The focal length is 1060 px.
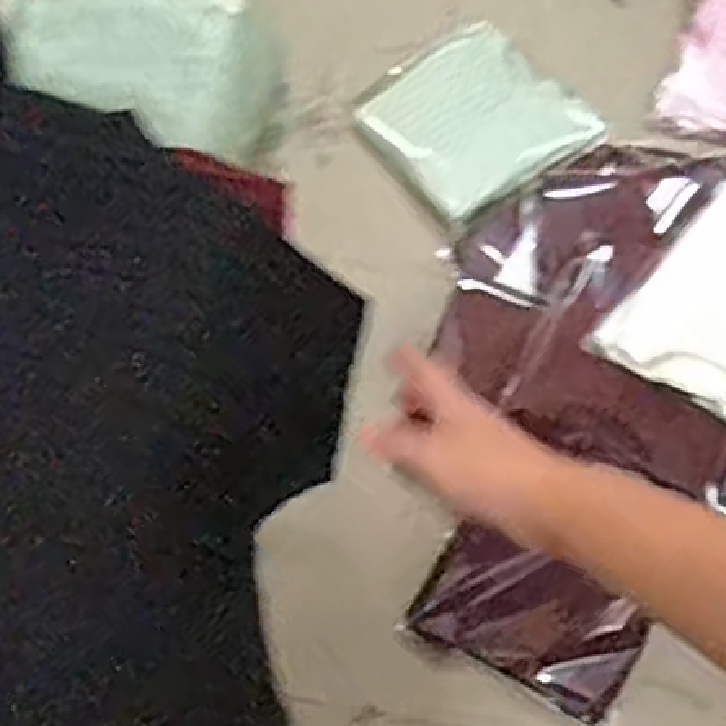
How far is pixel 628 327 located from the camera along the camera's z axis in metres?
1.25

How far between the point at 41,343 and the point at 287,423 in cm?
14.8

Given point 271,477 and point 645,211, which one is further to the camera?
point 645,211

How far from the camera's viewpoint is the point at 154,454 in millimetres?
601

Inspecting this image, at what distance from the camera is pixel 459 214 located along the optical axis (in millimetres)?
1487

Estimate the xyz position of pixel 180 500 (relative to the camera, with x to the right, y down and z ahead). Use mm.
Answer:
(-105, 79, 601)

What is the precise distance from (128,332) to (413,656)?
0.80m

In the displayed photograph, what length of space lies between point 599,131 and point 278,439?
1.00 metres

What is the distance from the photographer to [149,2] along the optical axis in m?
0.66

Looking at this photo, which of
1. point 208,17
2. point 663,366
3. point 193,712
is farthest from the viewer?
point 663,366

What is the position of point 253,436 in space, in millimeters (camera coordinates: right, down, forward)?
(-64, 43, 619)

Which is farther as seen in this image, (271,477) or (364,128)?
(364,128)

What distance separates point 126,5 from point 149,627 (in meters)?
0.38

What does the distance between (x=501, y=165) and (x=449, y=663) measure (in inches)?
27.09

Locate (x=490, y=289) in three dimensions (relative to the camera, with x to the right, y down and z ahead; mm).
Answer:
(164, -94, 1380)

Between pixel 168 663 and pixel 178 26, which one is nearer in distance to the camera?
pixel 168 663

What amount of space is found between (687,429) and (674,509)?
0.80 m

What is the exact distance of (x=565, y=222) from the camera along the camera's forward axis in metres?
1.37

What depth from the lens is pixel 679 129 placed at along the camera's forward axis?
1547 mm

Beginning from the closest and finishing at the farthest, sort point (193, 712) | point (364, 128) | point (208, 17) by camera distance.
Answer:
point (193, 712), point (208, 17), point (364, 128)

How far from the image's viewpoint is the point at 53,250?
23.85 inches

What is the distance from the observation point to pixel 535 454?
53.4 cm

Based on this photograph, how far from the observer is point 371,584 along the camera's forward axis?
1.28m
